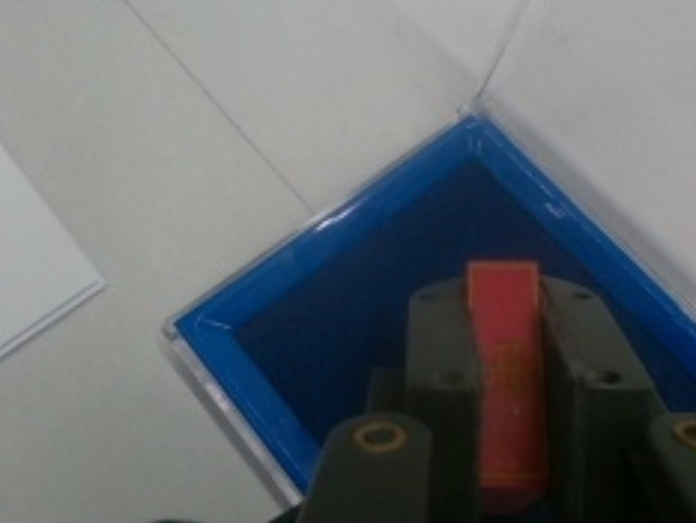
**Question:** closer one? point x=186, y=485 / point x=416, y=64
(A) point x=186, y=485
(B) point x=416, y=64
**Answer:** (A) point x=186, y=485

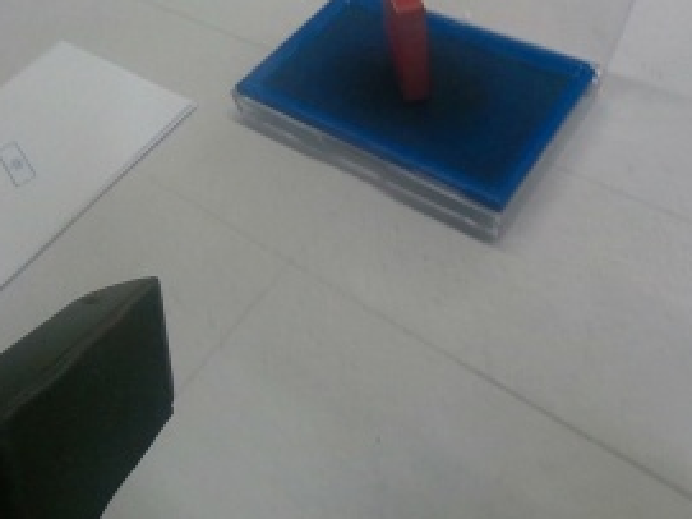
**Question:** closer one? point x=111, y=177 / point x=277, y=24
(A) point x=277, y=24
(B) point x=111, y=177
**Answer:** (B) point x=111, y=177

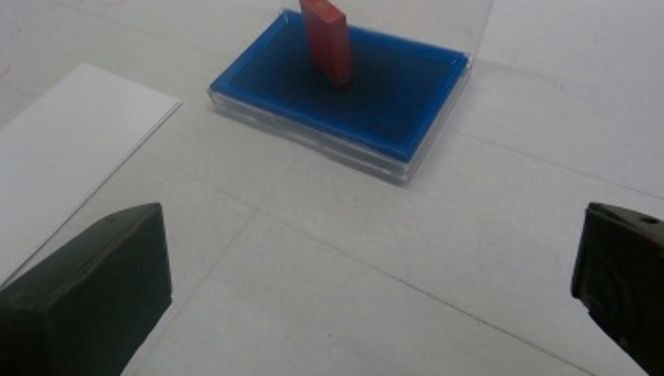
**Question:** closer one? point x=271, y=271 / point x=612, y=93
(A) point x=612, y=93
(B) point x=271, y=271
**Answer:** (B) point x=271, y=271

